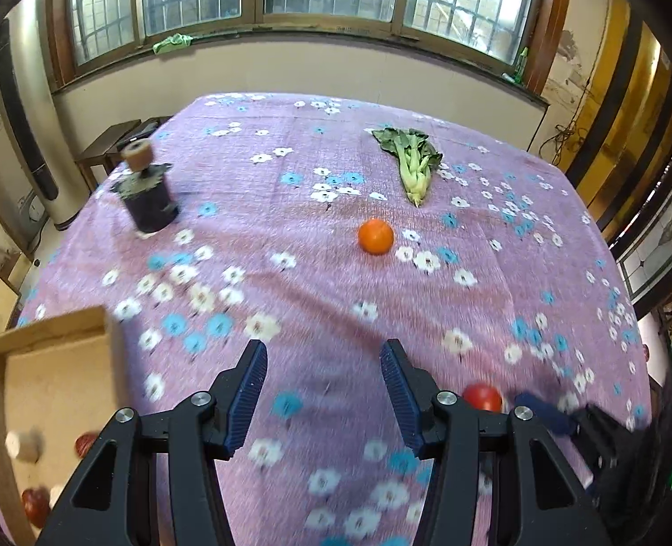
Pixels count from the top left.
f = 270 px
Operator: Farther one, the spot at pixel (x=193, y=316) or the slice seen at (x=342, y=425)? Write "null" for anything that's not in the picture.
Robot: null
